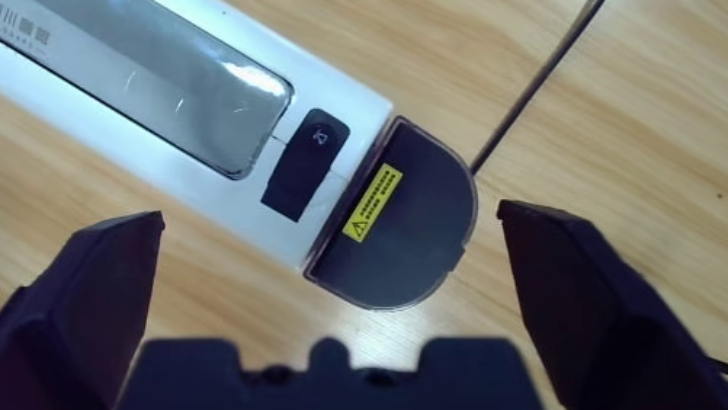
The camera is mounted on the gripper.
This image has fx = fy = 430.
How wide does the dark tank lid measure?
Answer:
Approx. 6.7 cm.
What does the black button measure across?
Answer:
Approx. 2.0 cm.
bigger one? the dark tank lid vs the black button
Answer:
The dark tank lid.
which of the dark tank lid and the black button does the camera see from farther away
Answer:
The dark tank lid.
